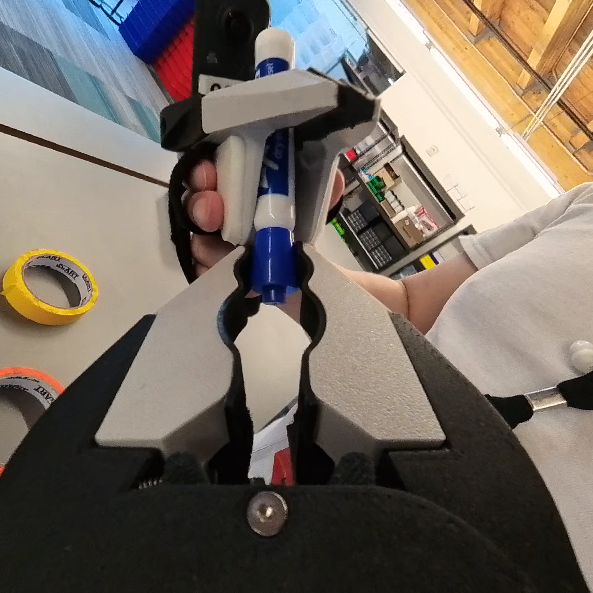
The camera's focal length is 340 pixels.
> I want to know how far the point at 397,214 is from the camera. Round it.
The z-distance from the camera to the point at 397,214 is 4.2 meters.
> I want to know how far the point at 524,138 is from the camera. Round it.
The z-distance from the camera to the point at 524,138 is 3.9 meters.
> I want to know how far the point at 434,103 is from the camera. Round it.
The z-distance from the camera to the point at 434,103 is 4.5 meters.
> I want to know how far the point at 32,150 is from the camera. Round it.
The z-distance from the camera to the point at 32,150 is 0.5 meters.
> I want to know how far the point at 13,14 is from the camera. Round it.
The z-distance from the camera to the point at 13,14 is 2.0 meters.
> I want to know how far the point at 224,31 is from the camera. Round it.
The z-distance from the camera to the point at 224,31 is 0.2 meters.
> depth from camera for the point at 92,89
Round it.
From the lens, the point at 92,89 is about 2.3 meters away.
